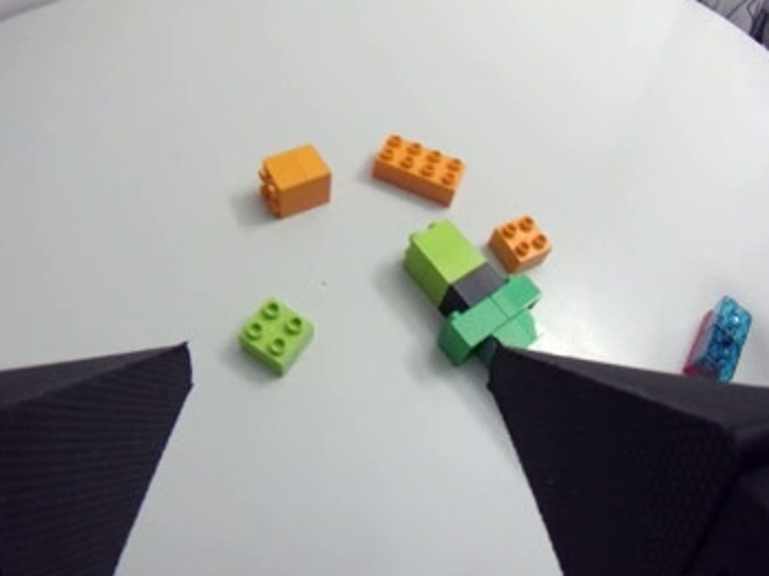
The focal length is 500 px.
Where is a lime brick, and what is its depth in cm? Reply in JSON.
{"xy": [277, 334], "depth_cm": 27.4}
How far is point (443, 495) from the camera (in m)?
0.241
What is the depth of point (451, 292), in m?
0.288
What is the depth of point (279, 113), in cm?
41.3
